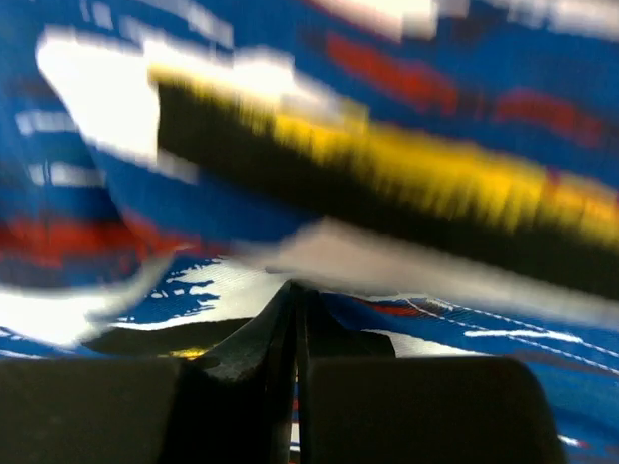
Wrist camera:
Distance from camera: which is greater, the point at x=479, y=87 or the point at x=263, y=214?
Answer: point at x=263, y=214
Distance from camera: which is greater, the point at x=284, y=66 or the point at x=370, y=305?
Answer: point at x=370, y=305
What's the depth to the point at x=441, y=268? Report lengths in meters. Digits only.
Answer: 0.120
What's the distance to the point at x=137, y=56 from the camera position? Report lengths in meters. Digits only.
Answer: 0.107
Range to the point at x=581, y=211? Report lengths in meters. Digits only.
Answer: 0.106
